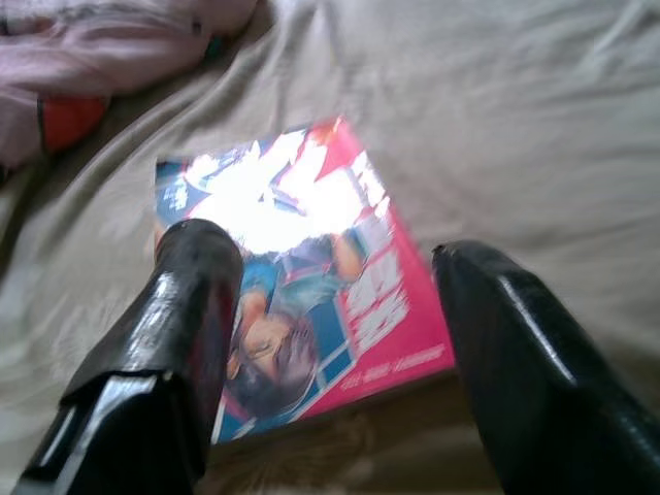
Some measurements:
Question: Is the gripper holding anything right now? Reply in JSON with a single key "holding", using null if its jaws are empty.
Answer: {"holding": null}

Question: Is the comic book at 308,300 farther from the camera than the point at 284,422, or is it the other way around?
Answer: The comic book at 308,300

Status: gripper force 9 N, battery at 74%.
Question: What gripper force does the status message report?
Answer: The status message reports a gripper force of 9 N.

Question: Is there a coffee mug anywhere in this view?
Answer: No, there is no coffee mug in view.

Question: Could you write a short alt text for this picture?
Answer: Two black gripper fingers reach toward a glossy, colorful illustrated book lying on a beige cloth.

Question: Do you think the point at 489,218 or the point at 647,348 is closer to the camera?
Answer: The point at 647,348

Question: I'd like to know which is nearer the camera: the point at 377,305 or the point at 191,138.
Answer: The point at 377,305

